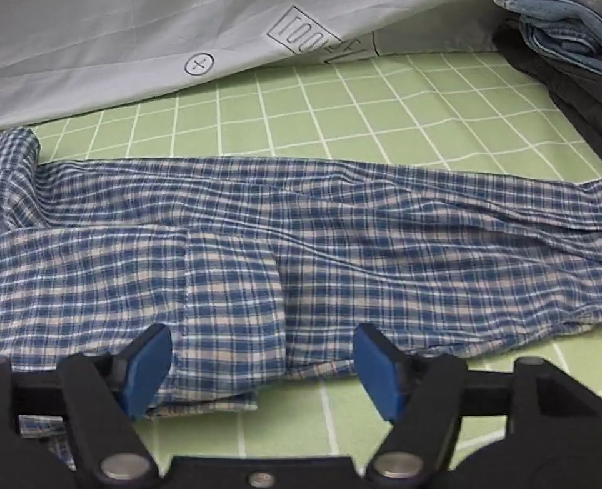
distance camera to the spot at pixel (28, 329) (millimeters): 188
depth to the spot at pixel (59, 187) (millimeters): 254
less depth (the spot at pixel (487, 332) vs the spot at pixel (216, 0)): spot at pixel (487, 332)
